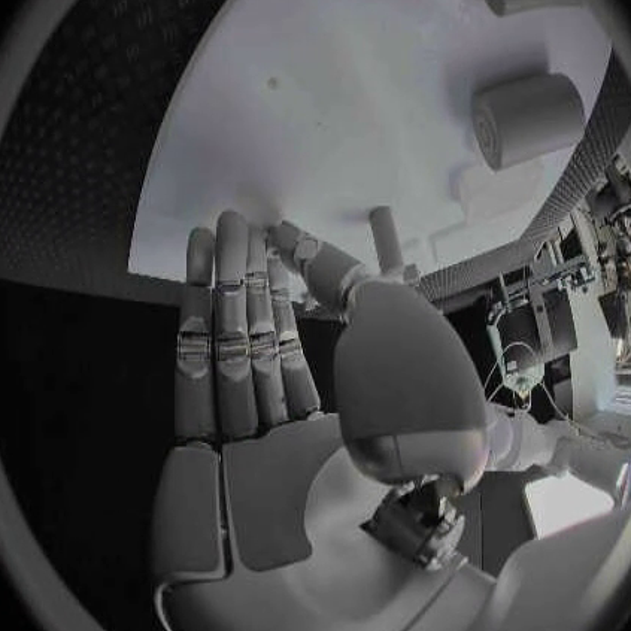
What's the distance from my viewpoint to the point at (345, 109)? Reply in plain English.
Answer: 0.068 m from the camera.
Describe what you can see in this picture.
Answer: Your jointed robotic hand reaches toward a pale tabletop holding a few cylindrical objects, with wires and equipment in the background on the right.
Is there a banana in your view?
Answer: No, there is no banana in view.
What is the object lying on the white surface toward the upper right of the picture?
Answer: It is a thick grey cylinder lying on its side, with a spiral-like pattern on its end.
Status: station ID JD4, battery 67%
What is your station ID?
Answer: Station ID JD4
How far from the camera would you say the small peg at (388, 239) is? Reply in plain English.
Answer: Its depth is about 0.117 m.
